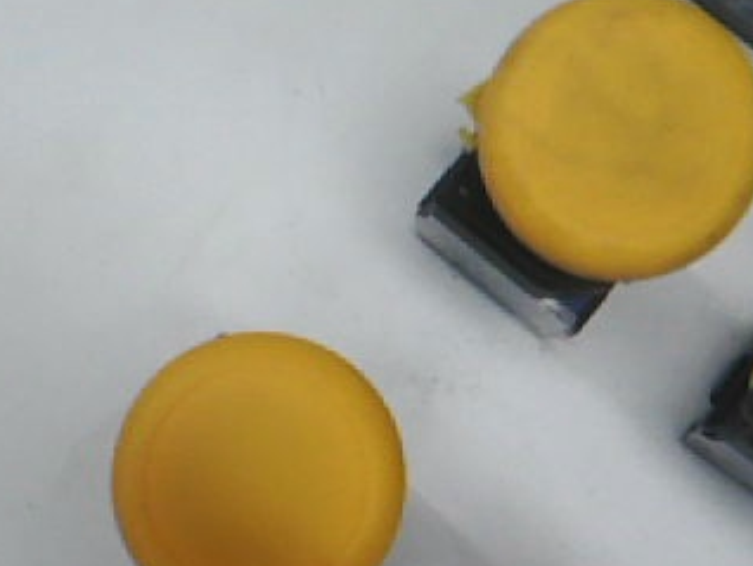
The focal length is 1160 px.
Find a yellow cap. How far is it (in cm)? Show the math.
Pixel: (259, 458)
Endpoints: (114, 480), (406, 480)
Size in pixels = 406 - 114 = 292 px
True size ≈ 3.7 cm
Depth = focal length · true size / size in pixels = 1160 · 3.7 / 292 = 14.7 cm
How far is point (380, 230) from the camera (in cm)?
22.4
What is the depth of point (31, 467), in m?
0.221
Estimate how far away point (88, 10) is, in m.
0.224
